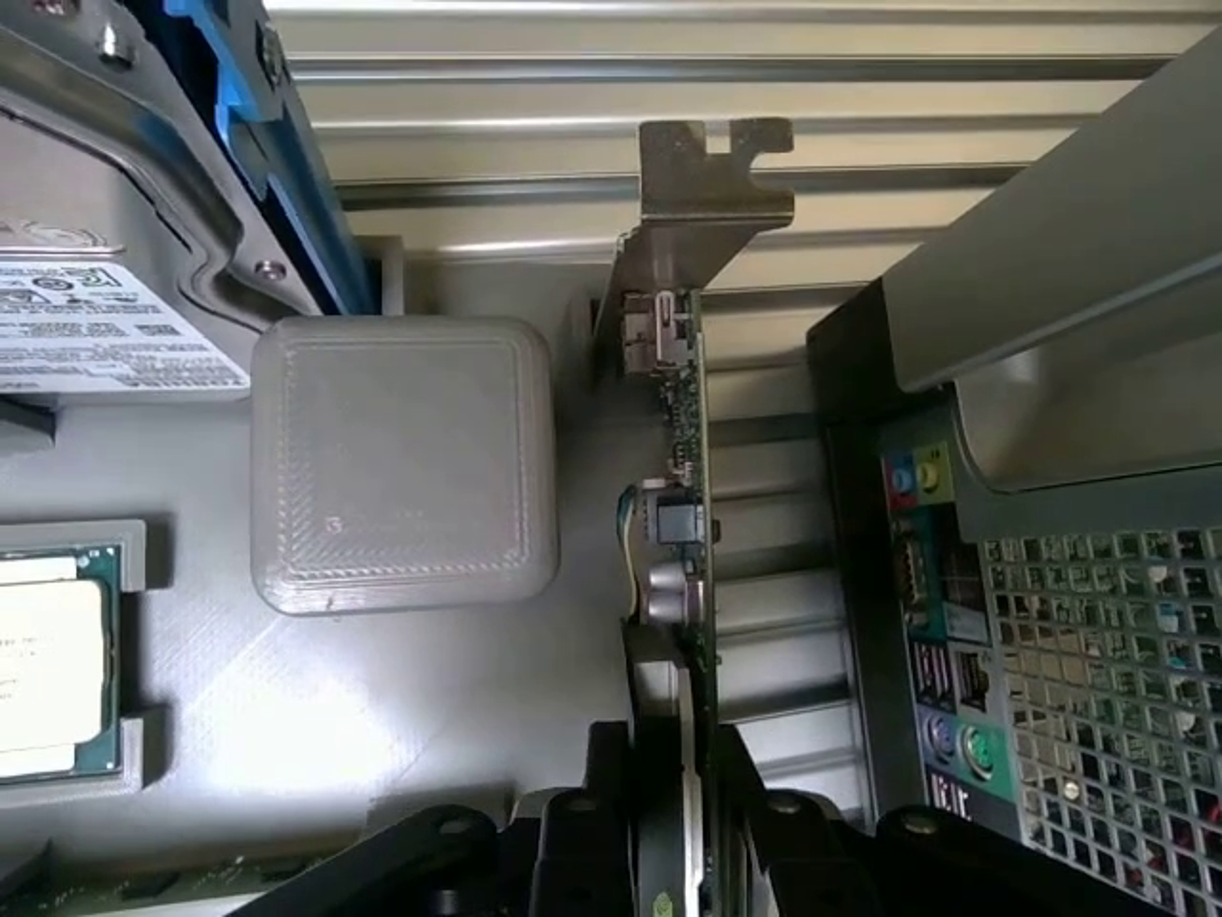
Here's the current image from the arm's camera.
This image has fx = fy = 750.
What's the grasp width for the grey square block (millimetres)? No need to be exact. 28 mm
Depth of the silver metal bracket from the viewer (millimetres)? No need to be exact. 102 mm
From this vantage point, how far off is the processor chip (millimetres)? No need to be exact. 174 mm
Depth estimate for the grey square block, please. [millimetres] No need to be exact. 71 mm
